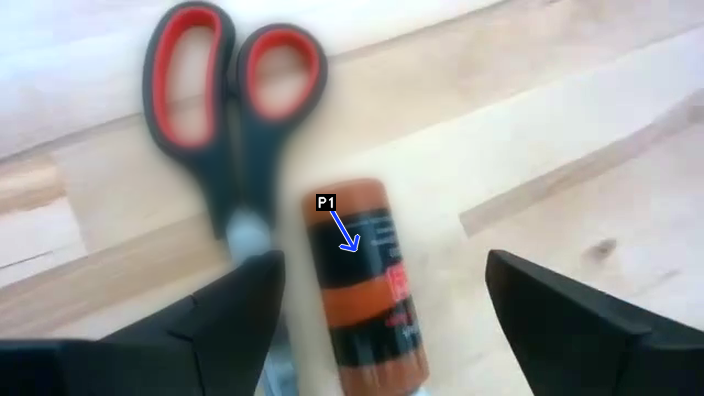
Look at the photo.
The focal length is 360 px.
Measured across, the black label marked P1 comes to 1.2 inches.
